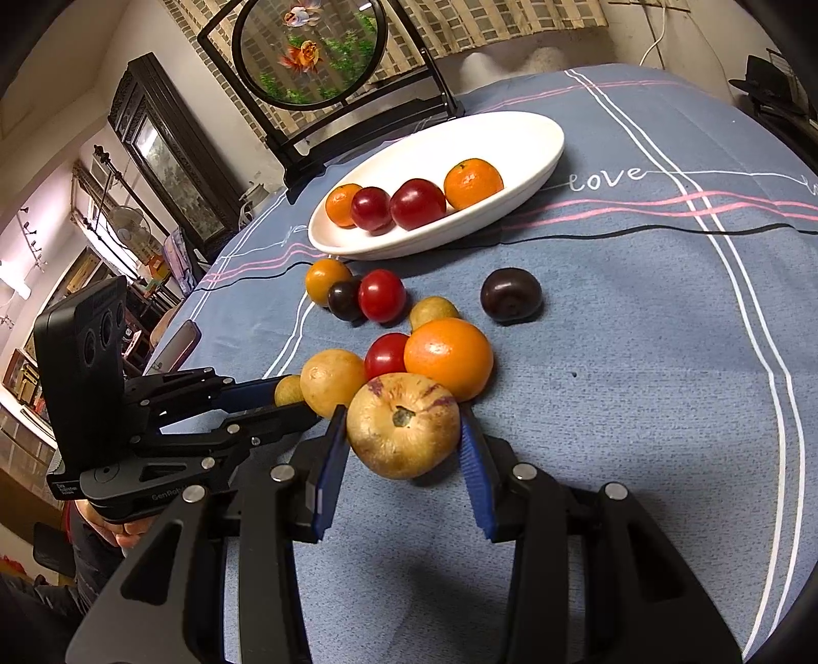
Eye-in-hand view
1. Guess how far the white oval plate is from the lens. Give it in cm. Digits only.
24.5
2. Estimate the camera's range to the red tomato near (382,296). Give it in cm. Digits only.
18.4
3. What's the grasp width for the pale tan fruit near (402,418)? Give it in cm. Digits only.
3.9
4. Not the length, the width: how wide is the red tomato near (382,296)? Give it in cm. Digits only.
2.9
